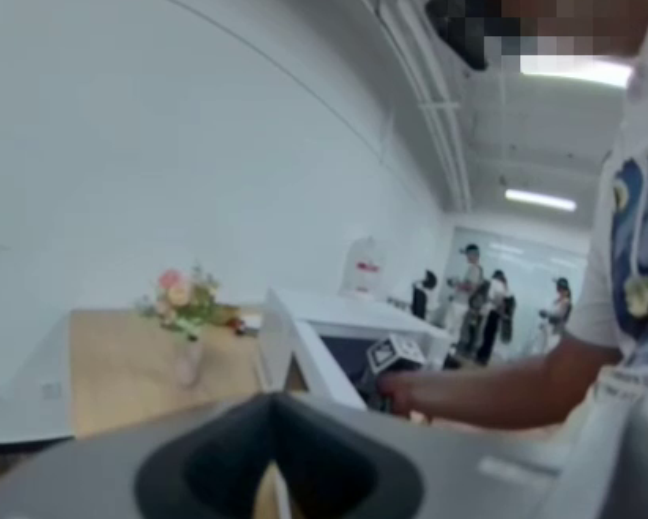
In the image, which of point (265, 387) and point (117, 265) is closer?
point (265, 387)

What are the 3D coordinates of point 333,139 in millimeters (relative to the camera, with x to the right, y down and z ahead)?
(88, -830, 1586)

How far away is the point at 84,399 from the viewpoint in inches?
10.48

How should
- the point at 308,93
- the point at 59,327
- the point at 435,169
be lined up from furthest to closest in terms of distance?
1. the point at 435,169
2. the point at 308,93
3. the point at 59,327

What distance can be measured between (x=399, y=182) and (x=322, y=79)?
1522 mm

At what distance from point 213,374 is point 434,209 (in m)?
4.345

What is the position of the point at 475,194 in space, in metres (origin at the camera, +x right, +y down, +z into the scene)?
(2.962, -1.254, 4.381)

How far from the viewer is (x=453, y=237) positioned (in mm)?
4596

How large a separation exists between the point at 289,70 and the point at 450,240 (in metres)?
4.406

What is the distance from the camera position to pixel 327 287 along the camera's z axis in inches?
73.38

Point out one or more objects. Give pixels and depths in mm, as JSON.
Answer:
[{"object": "table", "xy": [126, 363], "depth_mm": 429}]

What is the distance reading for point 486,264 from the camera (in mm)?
4184

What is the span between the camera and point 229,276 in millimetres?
1113

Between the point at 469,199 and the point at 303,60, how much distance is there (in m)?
3.748

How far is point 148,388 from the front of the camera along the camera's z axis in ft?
1.266

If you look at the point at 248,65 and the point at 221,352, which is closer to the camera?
the point at 221,352

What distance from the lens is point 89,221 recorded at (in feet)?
1.865

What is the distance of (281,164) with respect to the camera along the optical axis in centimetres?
125.6
